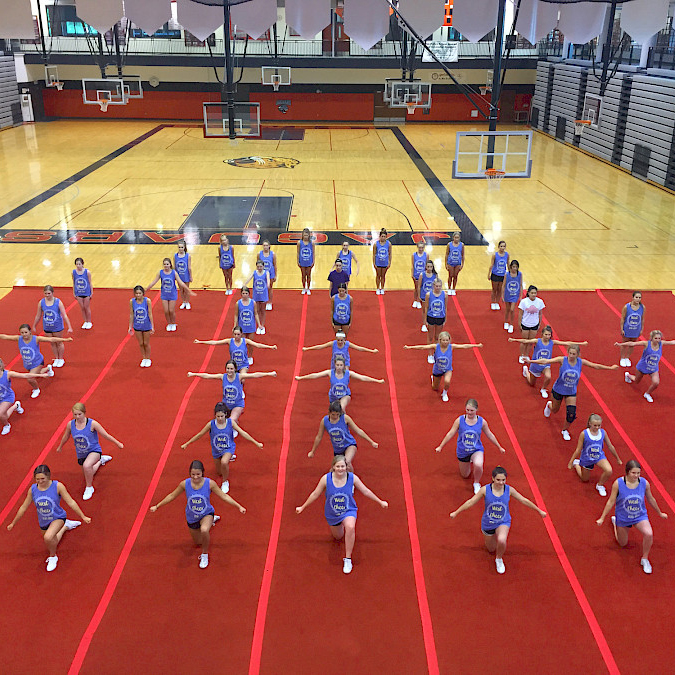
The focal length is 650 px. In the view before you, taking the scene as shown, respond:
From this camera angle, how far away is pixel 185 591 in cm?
618

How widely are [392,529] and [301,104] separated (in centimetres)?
3761

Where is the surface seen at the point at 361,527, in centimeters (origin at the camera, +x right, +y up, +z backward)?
(26, -209, -713)

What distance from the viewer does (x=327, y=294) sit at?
1392 centimetres

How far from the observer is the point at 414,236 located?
18.1m

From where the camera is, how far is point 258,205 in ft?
70.5

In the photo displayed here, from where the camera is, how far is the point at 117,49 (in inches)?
1072

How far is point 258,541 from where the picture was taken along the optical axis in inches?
269

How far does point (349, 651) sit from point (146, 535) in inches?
103

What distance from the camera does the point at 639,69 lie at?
26.8 meters

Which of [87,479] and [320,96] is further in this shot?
[320,96]

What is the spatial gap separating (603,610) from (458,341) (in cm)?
626

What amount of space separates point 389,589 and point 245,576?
1.41 metres

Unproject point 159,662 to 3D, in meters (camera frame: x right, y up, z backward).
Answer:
(-1.49, -2.72, -5.43)

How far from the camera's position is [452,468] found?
812cm

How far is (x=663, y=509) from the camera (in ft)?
24.1

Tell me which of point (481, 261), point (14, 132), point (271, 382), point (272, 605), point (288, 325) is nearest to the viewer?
point (272, 605)

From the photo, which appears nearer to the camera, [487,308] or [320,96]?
[487,308]

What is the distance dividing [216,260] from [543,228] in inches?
378

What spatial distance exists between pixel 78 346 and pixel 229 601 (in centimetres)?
677

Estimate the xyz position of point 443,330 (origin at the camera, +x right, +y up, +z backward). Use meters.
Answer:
(2.00, 0.13, -12.25)

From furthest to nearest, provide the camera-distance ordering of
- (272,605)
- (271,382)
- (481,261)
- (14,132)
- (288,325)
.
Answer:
(14,132)
(481,261)
(288,325)
(271,382)
(272,605)

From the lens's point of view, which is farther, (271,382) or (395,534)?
(271,382)
